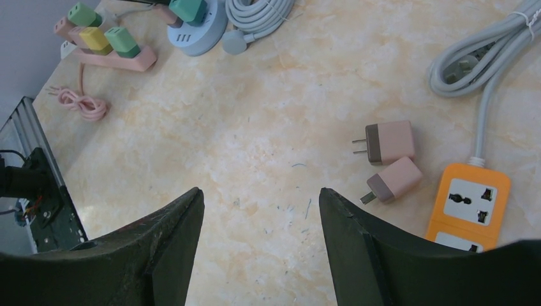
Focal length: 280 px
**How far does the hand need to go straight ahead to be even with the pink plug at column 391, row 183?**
6.5 centimetres

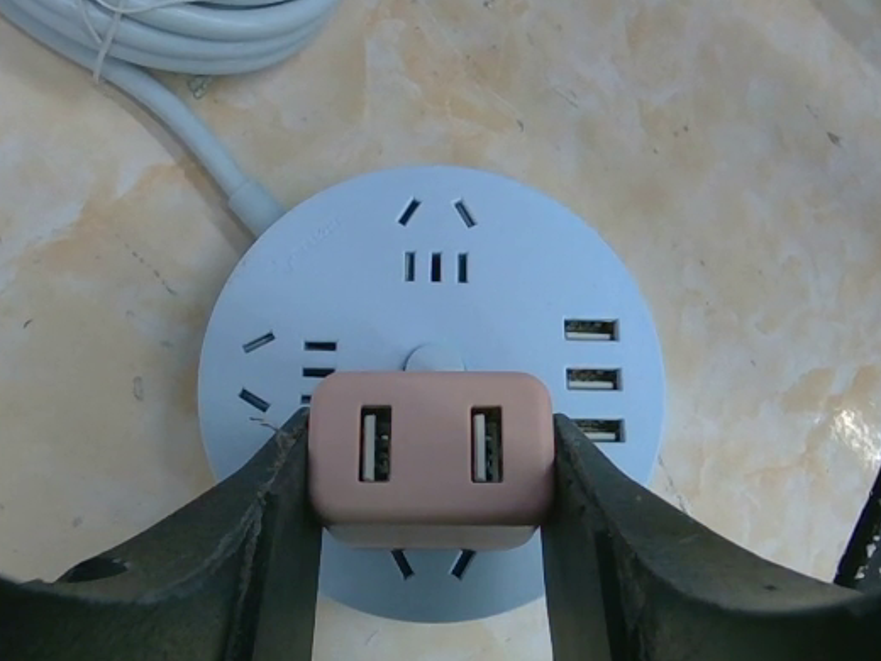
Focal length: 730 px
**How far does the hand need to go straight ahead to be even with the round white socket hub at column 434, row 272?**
4.6 centimetres

